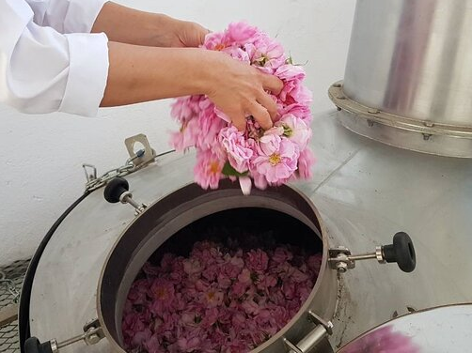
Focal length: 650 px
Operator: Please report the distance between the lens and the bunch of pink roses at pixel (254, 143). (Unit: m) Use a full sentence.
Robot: The z-distance from the camera to the bunch of pink roses at pixel (254, 143) is 1.115 m.
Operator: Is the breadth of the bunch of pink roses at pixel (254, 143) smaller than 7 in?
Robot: no
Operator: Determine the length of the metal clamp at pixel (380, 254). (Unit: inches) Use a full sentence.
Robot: The longest measurement of the metal clamp at pixel (380, 254) is around 6.1 in.
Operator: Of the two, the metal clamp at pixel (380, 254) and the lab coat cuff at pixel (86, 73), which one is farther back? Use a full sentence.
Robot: For the metal clamp at pixel (380, 254) versus the lab coat cuff at pixel (86, 73), the deeper object is the metal clamp.
